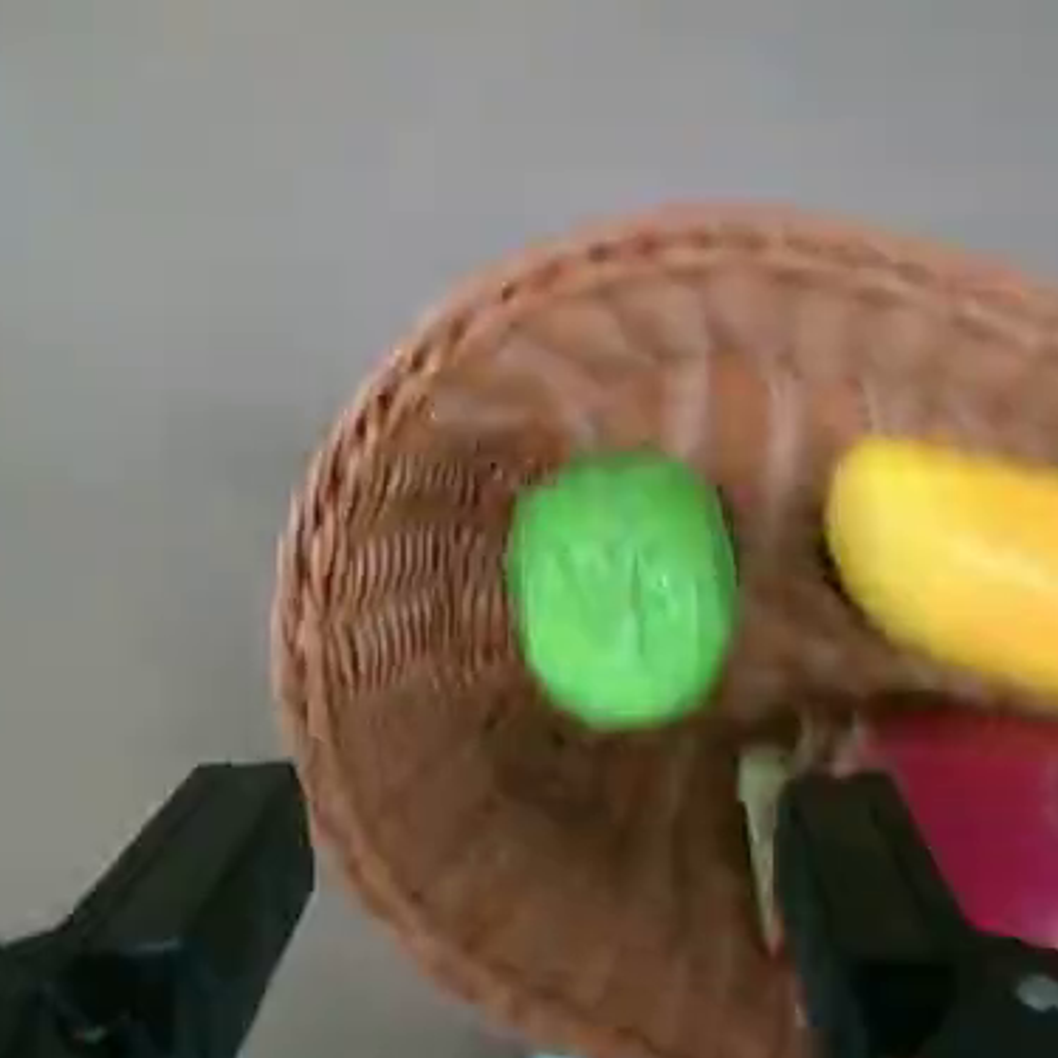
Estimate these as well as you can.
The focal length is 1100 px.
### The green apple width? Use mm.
62 mm.

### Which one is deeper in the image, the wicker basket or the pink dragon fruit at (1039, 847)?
The wicker basket.

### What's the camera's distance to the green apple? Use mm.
283 mm.

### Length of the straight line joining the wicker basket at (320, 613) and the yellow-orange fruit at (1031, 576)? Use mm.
191 mm.

